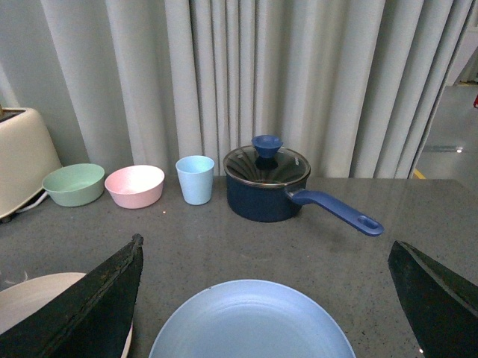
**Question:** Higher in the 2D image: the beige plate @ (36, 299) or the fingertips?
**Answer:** the fingertips

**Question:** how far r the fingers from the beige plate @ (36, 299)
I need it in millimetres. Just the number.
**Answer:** 418

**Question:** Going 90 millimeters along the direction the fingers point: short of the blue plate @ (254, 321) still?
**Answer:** yes

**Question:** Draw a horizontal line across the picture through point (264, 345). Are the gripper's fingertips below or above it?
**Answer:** above

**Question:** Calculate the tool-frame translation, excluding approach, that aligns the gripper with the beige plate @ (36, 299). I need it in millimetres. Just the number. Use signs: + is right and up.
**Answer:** -274, -257

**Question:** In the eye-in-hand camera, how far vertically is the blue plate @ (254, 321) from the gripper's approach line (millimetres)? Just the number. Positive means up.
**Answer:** -272

